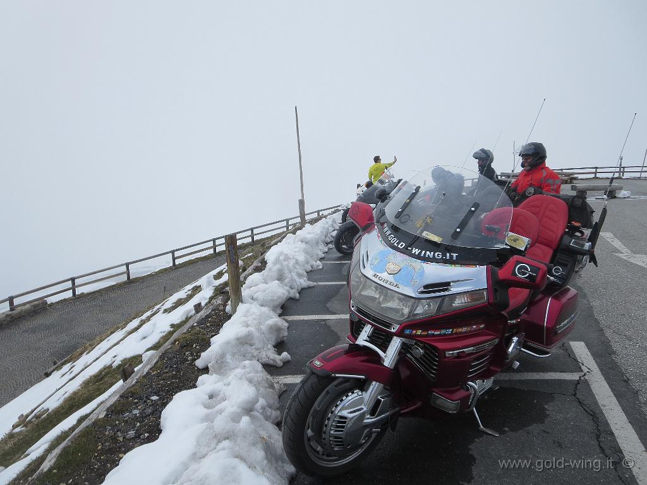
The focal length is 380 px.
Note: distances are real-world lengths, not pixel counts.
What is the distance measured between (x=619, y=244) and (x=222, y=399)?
9.27 meters

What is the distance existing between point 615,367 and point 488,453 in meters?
2.05

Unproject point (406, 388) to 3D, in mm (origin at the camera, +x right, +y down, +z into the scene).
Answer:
(590, 1034, 2674)

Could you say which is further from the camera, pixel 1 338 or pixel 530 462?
pixel 1 338

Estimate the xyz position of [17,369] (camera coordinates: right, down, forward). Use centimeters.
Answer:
(-846, 352, 1041)

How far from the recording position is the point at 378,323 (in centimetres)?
251

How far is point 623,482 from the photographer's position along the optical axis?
251 centimetres

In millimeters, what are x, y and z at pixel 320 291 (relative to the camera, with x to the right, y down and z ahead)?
(-50, 860, 6617)

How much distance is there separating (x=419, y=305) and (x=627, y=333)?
377cm

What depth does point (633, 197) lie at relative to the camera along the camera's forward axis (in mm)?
15297

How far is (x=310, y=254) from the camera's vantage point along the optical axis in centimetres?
849

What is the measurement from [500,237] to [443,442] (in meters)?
1.63

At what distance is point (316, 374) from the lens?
2.30 m

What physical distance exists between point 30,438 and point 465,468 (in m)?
6.07

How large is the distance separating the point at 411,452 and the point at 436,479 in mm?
273

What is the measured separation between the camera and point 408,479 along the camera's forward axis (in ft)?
8.43

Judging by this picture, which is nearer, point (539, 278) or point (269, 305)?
point (539, 278)

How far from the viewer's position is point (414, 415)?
8.90 ft

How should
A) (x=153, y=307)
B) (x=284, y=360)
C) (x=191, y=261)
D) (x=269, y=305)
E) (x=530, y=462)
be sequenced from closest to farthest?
(x=530, y=462) < (x=284, y=360) < (x=269, y=305) < (x=153, y=307) < (x=191, y=261)

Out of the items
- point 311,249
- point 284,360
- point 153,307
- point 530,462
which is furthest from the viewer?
point 153,307

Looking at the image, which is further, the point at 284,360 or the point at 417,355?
the point at 284,360

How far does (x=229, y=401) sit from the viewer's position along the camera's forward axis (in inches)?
118

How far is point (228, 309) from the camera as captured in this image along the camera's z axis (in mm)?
5496
